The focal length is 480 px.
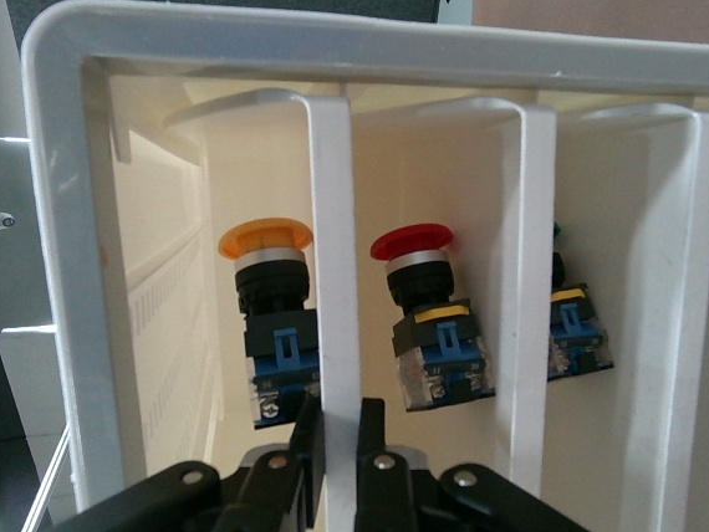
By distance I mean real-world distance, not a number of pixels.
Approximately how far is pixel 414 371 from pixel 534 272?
0.225 feet

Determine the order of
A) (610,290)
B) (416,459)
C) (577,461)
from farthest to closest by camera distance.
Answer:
(577,461) → (610,290) → (416,459)

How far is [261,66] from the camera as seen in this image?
0.123 metres

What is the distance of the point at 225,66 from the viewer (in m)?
0.122

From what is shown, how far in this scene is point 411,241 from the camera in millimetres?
212

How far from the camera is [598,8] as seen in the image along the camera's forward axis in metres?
0.335

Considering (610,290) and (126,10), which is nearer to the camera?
(126,10)

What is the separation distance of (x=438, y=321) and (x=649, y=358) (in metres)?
0.087

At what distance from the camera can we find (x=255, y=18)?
11.9 cm

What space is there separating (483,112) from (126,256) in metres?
0.120

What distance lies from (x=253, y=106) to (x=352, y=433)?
4.09 inches

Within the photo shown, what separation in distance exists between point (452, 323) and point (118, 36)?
0.147 meters

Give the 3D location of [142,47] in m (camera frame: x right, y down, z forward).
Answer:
(-0.050, -0.052, 0.115)

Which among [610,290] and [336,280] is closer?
[336,280]

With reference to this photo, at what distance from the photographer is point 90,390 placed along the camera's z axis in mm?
127

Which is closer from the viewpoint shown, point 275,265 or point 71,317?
point 71,317

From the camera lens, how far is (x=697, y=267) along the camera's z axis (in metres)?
0.169

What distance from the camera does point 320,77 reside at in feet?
0.429

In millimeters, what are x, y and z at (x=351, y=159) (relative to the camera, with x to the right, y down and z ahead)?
(-1, -30, 135)

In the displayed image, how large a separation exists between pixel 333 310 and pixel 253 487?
0.052 meters

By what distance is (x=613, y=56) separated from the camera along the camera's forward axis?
14.2 cm

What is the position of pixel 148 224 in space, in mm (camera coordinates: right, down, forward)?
(-79, -16, 188)

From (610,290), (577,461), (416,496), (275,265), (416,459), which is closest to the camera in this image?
(416,496)
